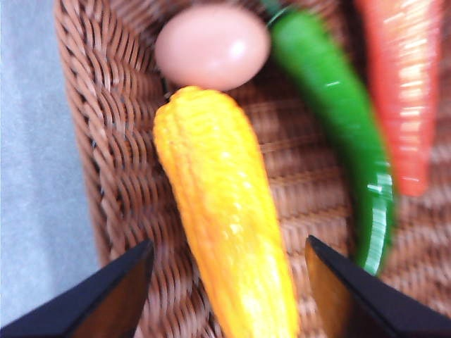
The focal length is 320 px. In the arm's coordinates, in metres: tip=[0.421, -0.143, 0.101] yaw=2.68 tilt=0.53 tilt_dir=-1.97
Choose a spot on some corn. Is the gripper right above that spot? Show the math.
Corn: at (225, 282)
Where the gripper would land: (234, 243)
Error right in the picture ≈ -0.004 m
Error up in the picture ≈ -0.017 m
Picture right, in the arm's axes = (cos(yaw), sin(yaw)) = (cos(2.68), sin(2.68)) = (-0.895, 0.445)
Picture up, in the arm's axes = (-sin(yaw), cos(yaw)) = (-0.445, -0.895)
Move = error right × picture right + error up × picture up = -0.004 × (-0.895, 0.445) + (-0.017) × (-0.445, -0.895) = (0.011, 0.013) m
Goal = tip + move = (0.421, -0.143) + (0.011, 0.013) = (0.432, -0.130) m
Length of the move = √(0.011² + 0.013²) = 0.017 m
Lined up (within 0.02 m)? 0.017 < 0.02, so yes
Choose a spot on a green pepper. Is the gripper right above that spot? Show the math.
Green pepper: at (338, 120)
Where the gripper would land: (234, 243)
Error right in the picture ≈ 0.055 m
Error up in the picture ≈ 0.062 m
Picture right, in the arm's axes = (cos(yaw), sin(yaw)) = (cos(2.68), sin(2.68)) = (-0.895, 0.445)
Picture up, in the arm's axes = (-sin(yaw), cos(yaw)) = (-0.445, -0.895)
Move = error right × picture right + error up × picture up = 0.055 × (-0.895, 0.445) + 0.062 × (-0.445, -0.895) = (-0.077, -0.031) m
Goal = tip + move = (0.421, -0.143) + (-0.077, -0.031) = (0.344, -0.174) m
Length of the move = √((-0.077)² + (-0.031)²) = 0.083 m
Lined up (within 0.02 m)? 0.083 ≥ 0.02, so no
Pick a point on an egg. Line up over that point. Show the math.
Egg: at (212, 46)
Where the gripper would land: (234, 243)
Error right in the picture ≈ -0.010 m
Error up in the picture ≈ 0.096 m
Picture right, in the arm's axes = (cos(yaw), sin(yaw)) = (cos(2.68), sin(2.68)) = (-0.895, 0.445)
Picture up, in the arm's axes = (-sin(yaw), cos(yaw)) = (-0.445, -0.895)
Move = error right × picture right + error up × picture up = -0.010 × (-0.895, 0.445) + 0.096 × (-0.445, -0.895) = (-0.034, -0.090) m
Goal = tip + move = (0.421, -0.143) + (-0.034, -0.090) = (0.387, -0.233) m
Length of the move = √((-0.034)² + (-0.090)²) = 0.096 m
Lined up to begin with (within 0.02 m)? 0.096 ≥ 0.02, so no
